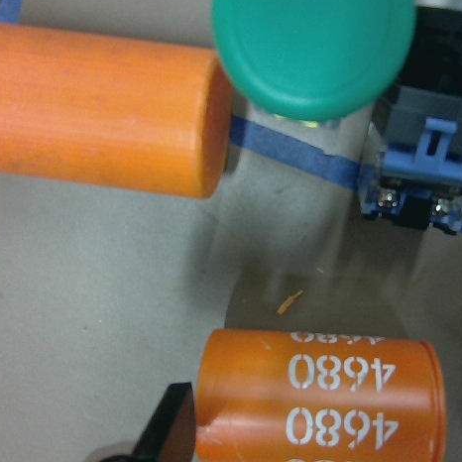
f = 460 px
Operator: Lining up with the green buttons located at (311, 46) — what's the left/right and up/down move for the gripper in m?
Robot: left by 0.009 / up by 0.099
